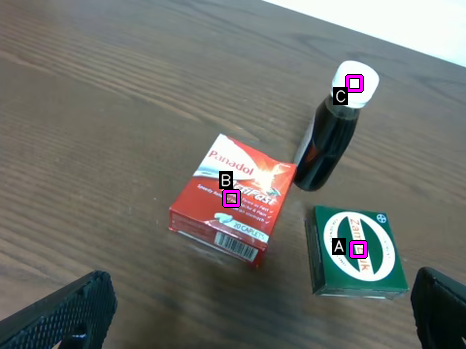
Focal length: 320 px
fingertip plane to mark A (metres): 0.112
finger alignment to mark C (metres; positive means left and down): [-0.070, -0.033]
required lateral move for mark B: left
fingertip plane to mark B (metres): 0.128
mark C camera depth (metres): 0.219
